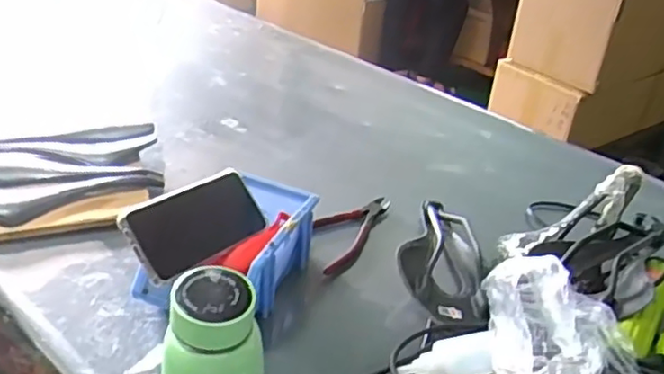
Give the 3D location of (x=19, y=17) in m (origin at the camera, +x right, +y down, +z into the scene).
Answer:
(-0.726, -0.394, 1.503)

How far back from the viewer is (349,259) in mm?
729

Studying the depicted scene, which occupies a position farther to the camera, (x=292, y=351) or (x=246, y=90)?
(x=246, y=90)

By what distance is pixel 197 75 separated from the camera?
115.8cm

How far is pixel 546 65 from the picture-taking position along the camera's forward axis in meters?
1.903

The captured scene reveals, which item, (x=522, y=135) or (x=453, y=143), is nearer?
(x=453, y=143)

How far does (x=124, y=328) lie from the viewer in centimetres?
61.1

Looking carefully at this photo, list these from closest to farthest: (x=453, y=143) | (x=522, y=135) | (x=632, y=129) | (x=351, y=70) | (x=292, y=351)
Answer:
1. (x=292, y=351)
2. (x=453, y=143)
3. (x=522, y=135)
4. (x=351, y=70)
5. (x=632, y=129)

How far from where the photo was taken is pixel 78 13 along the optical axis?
1517 mm

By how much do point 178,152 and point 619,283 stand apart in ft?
1.927

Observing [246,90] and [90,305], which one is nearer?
[90,305]

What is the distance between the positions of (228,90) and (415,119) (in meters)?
0.324

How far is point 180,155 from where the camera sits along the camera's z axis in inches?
35.62

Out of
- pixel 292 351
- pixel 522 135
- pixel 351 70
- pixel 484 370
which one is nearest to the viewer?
pixel 484 370

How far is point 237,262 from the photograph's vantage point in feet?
2.152

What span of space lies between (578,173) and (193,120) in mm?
601

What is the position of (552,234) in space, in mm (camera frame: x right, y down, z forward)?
(255, 55, 747)

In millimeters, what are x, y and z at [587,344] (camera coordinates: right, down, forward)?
(220, 135, 555)

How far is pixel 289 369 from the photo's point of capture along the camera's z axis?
1.994ft

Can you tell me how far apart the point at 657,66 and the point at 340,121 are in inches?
59.23

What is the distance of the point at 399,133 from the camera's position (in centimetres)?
102.2

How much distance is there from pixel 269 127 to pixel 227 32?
1.575 ft

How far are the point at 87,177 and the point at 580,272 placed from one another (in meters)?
0.598
